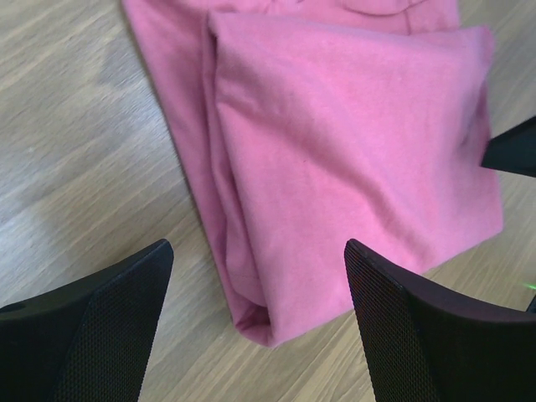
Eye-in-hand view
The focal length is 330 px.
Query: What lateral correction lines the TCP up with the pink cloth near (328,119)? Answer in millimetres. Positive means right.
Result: +39
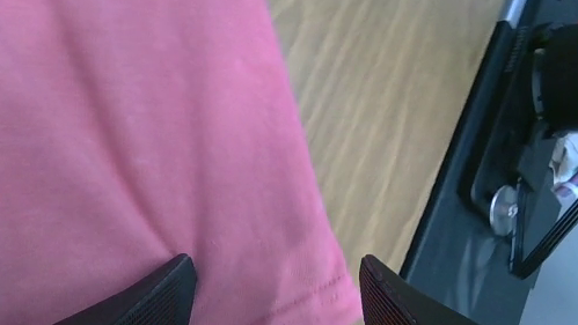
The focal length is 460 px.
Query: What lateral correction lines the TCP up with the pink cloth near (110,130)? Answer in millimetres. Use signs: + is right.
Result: -47
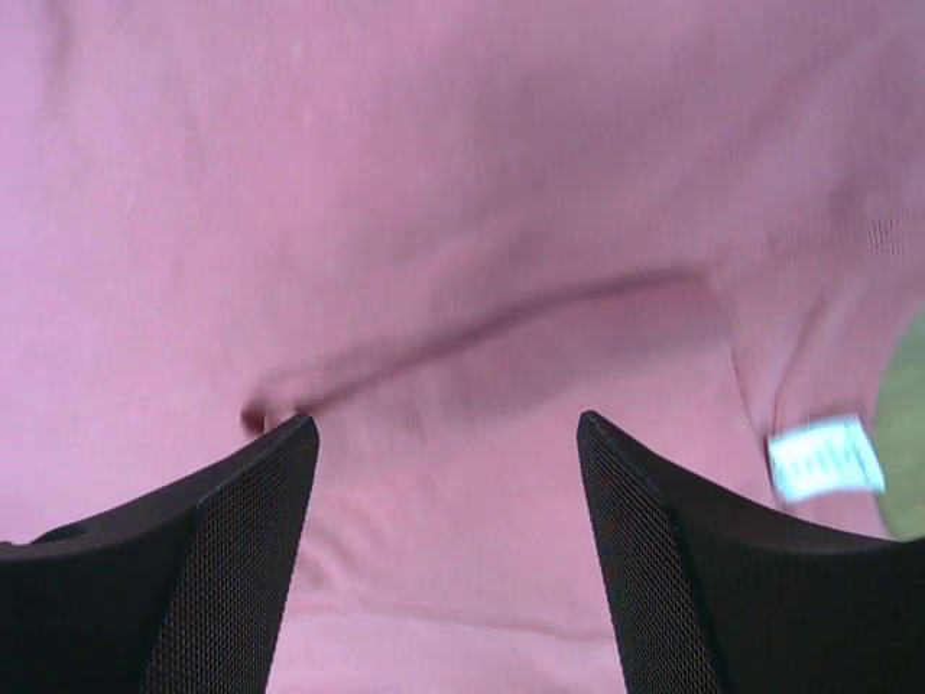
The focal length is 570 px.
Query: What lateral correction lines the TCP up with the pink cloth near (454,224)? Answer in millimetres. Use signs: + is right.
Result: +3
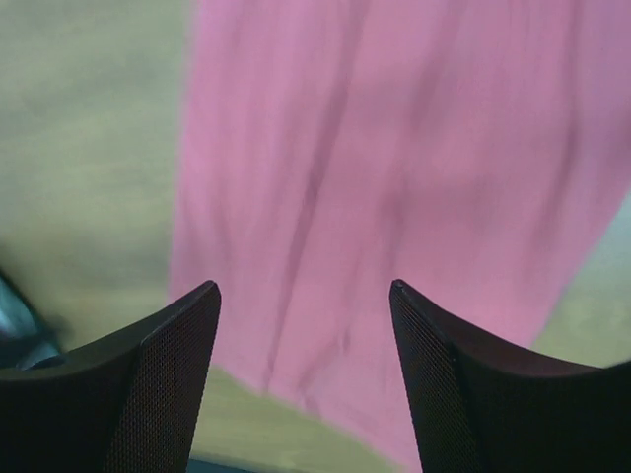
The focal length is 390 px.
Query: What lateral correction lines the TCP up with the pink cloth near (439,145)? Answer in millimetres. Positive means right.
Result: +76
